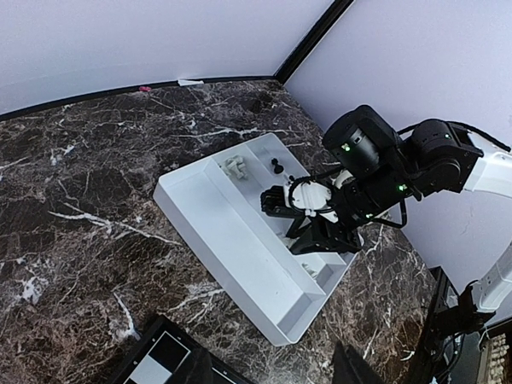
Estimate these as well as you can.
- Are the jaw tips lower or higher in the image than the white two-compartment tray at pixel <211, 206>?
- Lower.
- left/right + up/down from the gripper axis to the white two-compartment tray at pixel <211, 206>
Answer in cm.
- 8.2 centimetres left, 8.1 centimetres down.
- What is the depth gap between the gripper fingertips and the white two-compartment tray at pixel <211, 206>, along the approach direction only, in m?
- 0.313 metres.
